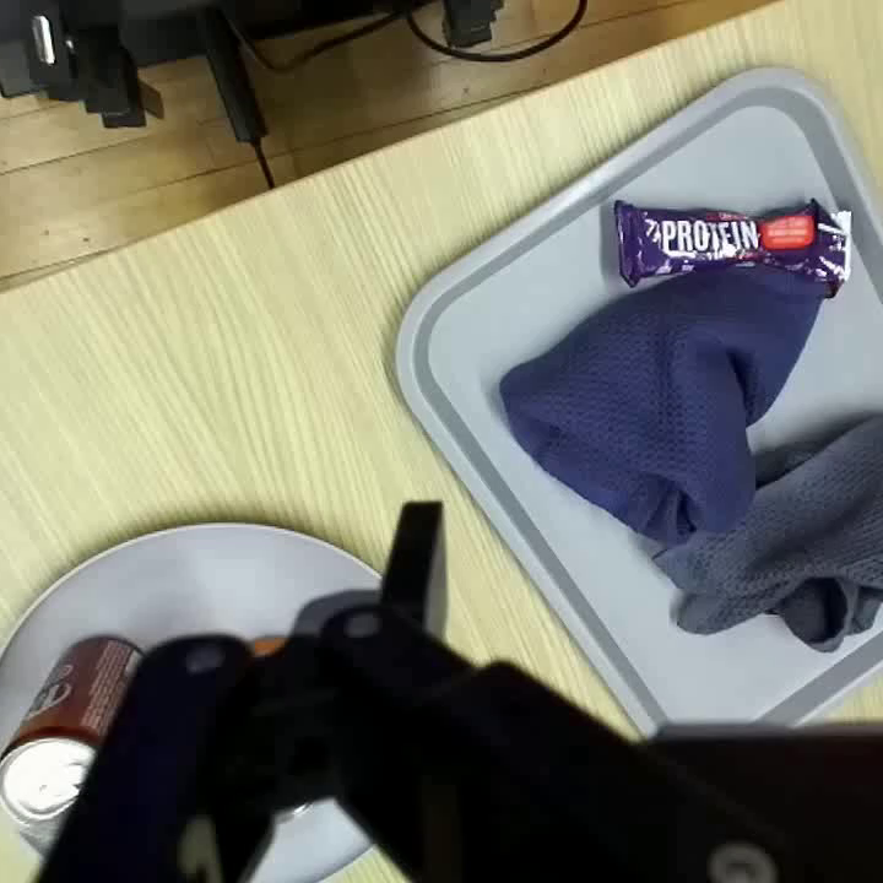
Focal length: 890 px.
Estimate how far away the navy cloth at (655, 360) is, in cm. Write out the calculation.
True size ≈ 14.3 cm
Endpoints: (602, 507), (687, 275)
Apparent size = sqrt((687 - 602)^2 + (507 - 275)^2) = 247 px
Depth = focal length * true size / apparent size = 890 * 14.3 / 247 = 51.5 cm
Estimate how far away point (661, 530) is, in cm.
52.9
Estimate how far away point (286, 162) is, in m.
1.23
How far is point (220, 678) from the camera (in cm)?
10.2
